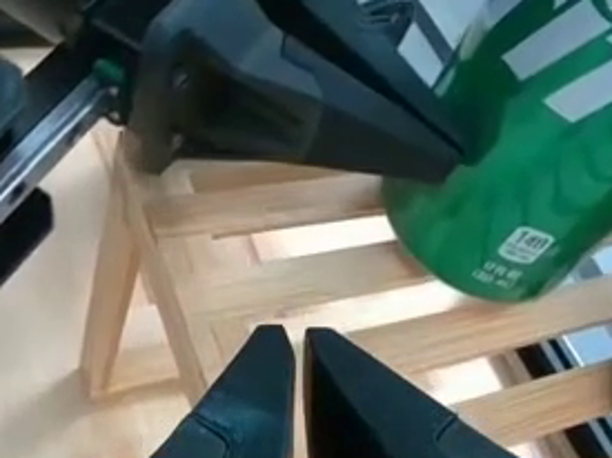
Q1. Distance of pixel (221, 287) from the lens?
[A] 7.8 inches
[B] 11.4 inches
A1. A

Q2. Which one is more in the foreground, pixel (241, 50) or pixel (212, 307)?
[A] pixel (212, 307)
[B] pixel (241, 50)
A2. B

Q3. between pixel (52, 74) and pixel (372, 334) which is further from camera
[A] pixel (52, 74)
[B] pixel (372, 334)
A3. B

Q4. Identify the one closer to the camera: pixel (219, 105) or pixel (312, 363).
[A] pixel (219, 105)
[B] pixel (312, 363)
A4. B

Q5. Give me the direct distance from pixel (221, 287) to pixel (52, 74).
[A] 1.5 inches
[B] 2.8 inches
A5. B

